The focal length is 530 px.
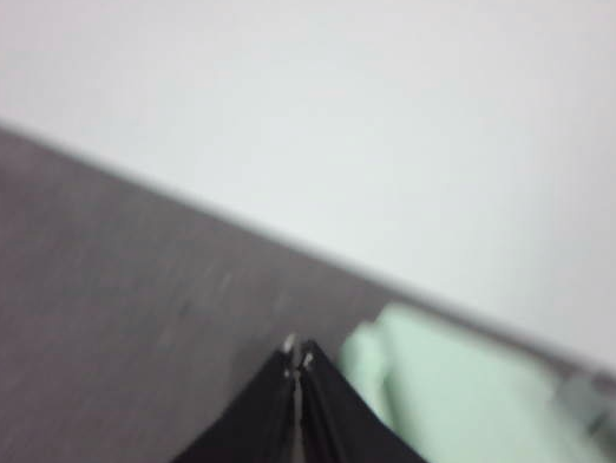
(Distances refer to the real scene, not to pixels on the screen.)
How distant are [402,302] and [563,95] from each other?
32.7 cm

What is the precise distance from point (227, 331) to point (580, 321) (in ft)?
1.96

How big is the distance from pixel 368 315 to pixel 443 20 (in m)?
0.36

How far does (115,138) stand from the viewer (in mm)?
686

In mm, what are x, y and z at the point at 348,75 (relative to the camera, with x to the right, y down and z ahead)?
(50, -193, 663)

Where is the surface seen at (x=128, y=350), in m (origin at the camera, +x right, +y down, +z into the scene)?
(-0.127, 0.084, 0.379)

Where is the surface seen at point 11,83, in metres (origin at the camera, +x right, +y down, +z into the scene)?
(-0.364, -0.182, 0.655)

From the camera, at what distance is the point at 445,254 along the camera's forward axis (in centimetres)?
77.0

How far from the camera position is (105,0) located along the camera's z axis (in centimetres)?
61.9

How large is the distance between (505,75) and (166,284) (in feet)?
1.57

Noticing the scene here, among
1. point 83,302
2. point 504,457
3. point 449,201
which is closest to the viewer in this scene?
point 504,457

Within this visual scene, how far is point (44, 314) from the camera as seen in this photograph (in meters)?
0.38

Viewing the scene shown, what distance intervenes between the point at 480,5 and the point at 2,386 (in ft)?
2.00

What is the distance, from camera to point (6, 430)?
0.28m

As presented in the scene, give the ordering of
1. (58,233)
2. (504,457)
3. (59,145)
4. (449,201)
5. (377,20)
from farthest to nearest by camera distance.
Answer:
(449,201) > (59,145) > (377,20) > (58,233) > (504,457)

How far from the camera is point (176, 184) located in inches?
27.98

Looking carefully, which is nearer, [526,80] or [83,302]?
[83,302]

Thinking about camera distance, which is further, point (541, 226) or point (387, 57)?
point (541, 226)

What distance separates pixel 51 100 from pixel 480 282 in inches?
24.80

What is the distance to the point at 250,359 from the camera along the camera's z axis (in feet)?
1.41

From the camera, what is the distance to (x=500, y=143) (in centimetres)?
70.8

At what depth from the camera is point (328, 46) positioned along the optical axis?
647 millimetres

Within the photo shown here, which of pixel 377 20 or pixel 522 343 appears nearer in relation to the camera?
pixel 377 20
